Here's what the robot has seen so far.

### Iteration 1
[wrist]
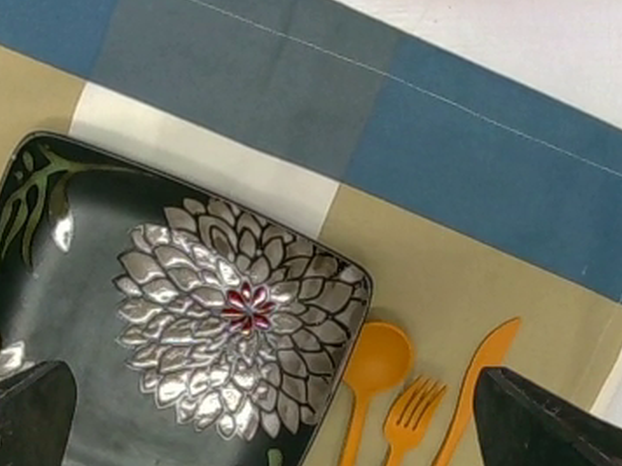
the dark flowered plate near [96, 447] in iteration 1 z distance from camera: 36 cm

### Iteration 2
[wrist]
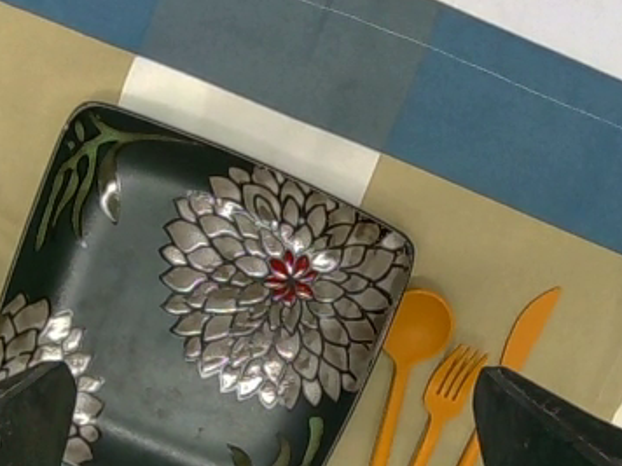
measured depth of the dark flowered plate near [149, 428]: 37 cm
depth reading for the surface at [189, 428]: 37 cm
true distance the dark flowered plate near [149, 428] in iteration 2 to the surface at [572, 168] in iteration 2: 27 cm
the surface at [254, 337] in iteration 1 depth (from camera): 36 cm

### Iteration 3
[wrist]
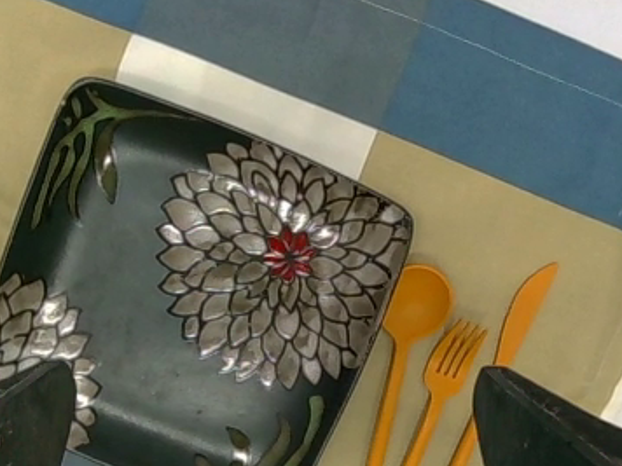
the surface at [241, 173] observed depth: 36 cm
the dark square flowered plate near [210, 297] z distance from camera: 37 cm
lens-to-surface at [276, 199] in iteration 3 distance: 36 cm
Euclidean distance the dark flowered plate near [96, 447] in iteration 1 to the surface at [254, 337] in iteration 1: 11 cm

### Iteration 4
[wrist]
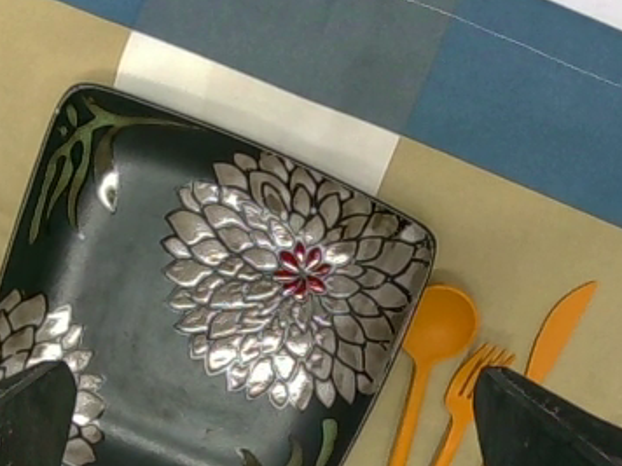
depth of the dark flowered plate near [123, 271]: 34 cm
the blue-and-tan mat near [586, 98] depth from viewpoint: 33 cm
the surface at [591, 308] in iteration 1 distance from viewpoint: 37 cm
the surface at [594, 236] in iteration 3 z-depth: 37 cm
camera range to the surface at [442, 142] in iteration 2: 36 cm
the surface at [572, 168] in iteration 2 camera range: 36 cm
